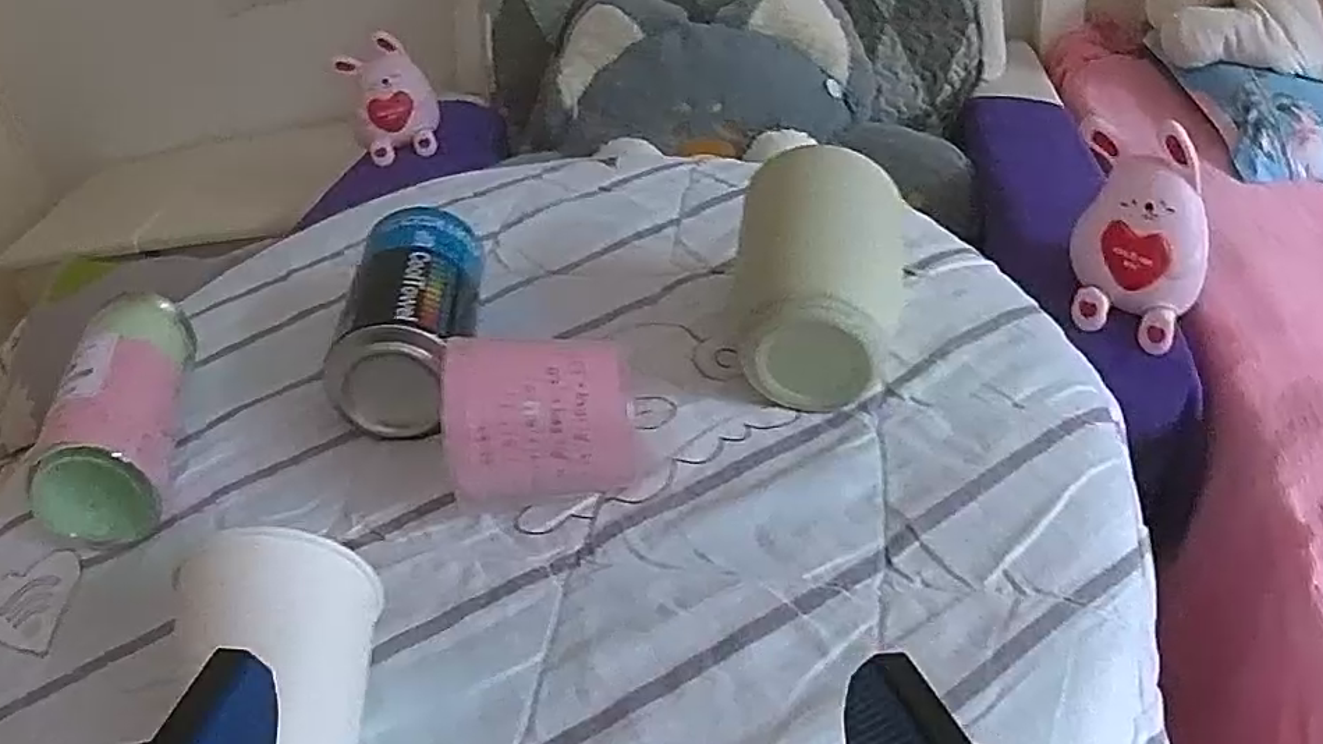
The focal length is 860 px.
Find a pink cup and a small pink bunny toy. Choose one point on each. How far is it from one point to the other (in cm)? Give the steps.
Pink cup: at (538, 418), depth: about 29.9 cm
Small pink bunny toy: at (1141, 241), depth: about 50.0 cm
Offset across the image: about 44.5 cm
Depth offset = 50.0 - 29.9 = 20.1 cm
Straight-line distance = sqrt(offset across the image^2 + depth offset^2) = sqrt(44.5^2 + 20.1^2) = 48.8 cm
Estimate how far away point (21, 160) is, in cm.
181.1
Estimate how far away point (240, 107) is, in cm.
156.5
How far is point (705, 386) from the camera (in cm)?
36.4
